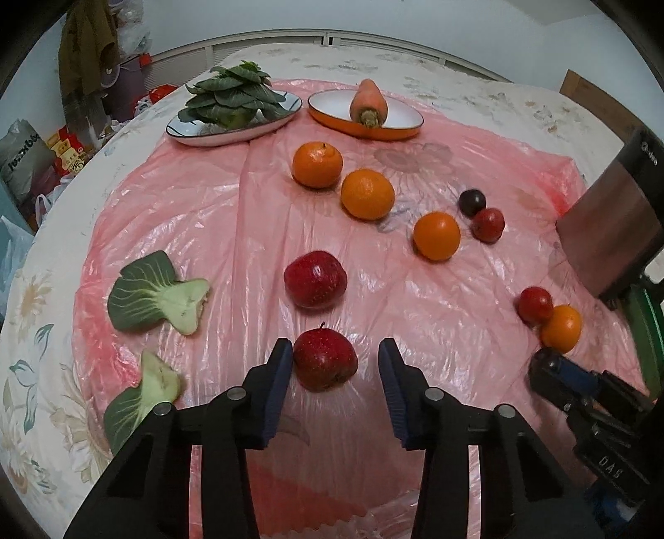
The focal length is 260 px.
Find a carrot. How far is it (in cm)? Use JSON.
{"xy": [367, 105], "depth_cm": 25.2}
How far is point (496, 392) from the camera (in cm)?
12.7
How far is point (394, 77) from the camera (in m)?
0.521
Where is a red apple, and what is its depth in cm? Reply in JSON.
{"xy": [323, 356], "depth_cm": 11.6}
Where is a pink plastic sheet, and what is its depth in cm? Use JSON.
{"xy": [229, 214], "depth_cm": 17.6}
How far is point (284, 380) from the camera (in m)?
0.093
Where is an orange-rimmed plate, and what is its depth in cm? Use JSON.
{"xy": [330, 105], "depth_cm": 30.4}
